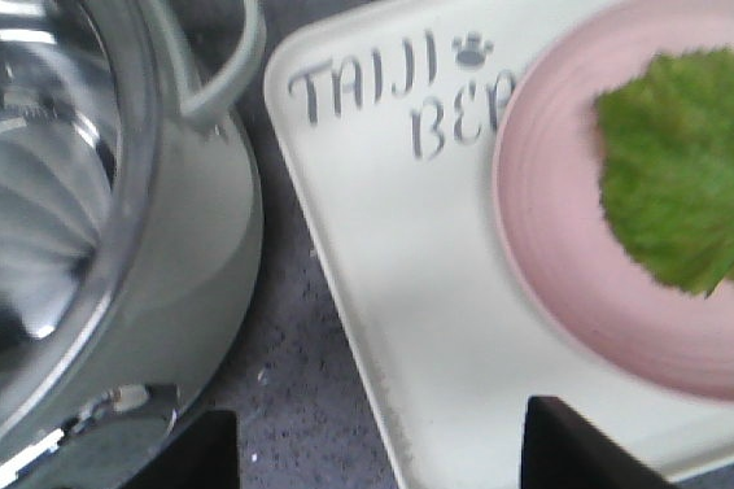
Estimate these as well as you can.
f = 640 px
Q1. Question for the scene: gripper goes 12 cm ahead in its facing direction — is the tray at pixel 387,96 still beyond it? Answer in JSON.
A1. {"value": true}

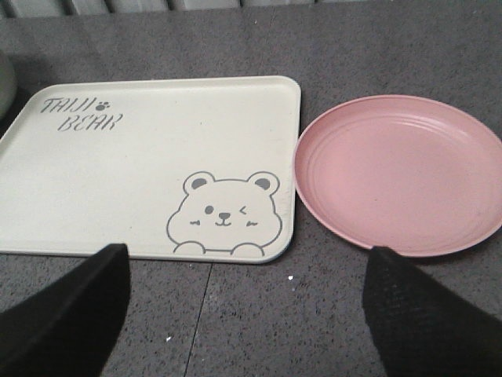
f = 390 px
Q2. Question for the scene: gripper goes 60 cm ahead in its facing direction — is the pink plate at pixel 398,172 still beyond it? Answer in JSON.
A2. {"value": false}

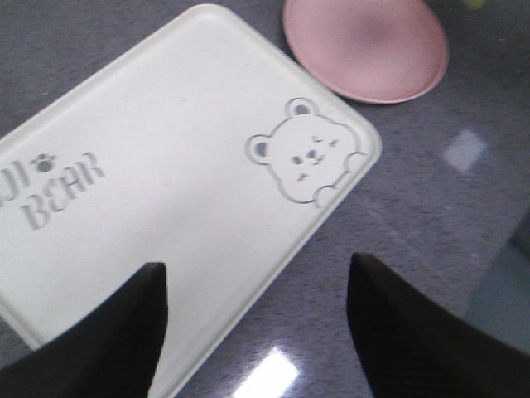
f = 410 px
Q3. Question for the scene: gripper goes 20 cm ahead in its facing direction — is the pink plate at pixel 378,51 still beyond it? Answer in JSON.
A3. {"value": true}

